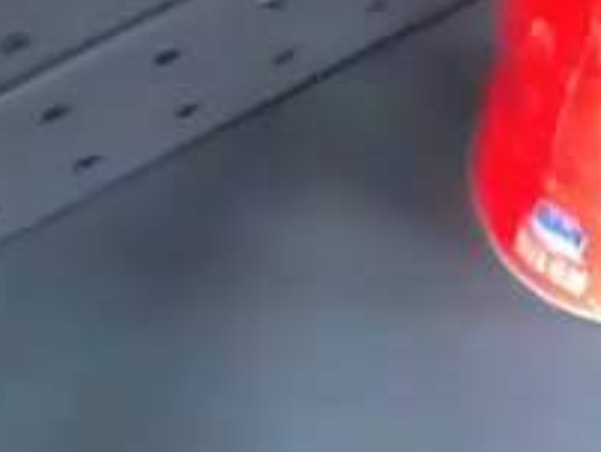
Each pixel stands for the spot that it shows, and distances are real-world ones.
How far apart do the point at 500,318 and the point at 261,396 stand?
0.175 feet

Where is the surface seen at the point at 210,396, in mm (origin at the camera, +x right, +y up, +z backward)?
(-19, -36, -211)

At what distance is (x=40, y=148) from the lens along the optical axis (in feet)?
0.653

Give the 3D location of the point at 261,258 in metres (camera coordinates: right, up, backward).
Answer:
(-0.009, -0.007, -0.221)

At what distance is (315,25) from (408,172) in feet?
0.132

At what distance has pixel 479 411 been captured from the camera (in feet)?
0.681

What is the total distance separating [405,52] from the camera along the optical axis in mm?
238

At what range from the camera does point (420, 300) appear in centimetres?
21.7

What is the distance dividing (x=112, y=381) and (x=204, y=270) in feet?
0.102

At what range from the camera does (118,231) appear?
226 mm

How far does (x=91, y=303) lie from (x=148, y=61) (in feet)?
0.193

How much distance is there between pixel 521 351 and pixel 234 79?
8.4cm

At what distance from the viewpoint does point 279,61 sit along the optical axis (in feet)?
0.721

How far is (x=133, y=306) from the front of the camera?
0.219 meters

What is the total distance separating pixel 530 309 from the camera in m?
0.215

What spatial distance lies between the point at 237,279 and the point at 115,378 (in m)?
0.034

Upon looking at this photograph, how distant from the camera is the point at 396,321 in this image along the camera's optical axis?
0.707 feet

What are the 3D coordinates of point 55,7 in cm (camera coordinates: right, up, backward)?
(-4.1, 3.7, -16.5)
